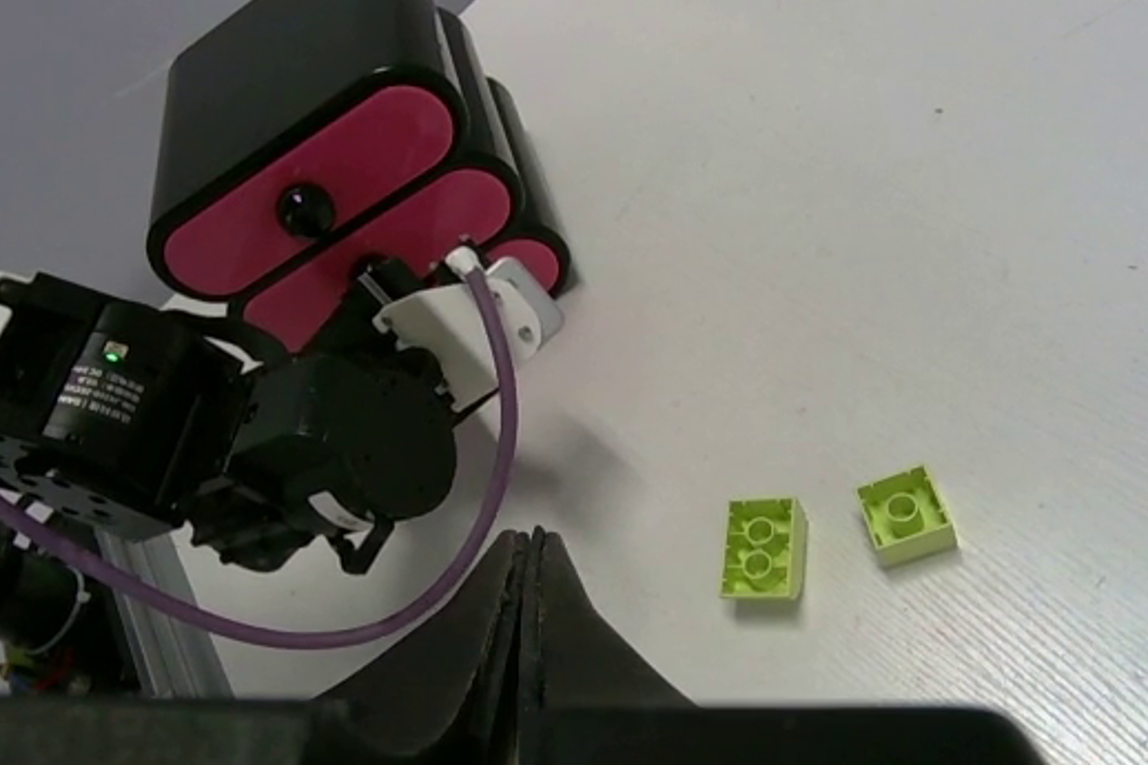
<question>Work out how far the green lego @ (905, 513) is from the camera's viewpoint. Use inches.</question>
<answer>14.7</answer>
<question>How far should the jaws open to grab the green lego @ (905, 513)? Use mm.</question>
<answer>32</answer>
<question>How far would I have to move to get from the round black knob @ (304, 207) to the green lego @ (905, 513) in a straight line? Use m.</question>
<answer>0.327</answer>
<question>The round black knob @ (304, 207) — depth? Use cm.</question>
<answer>44.4</answer>
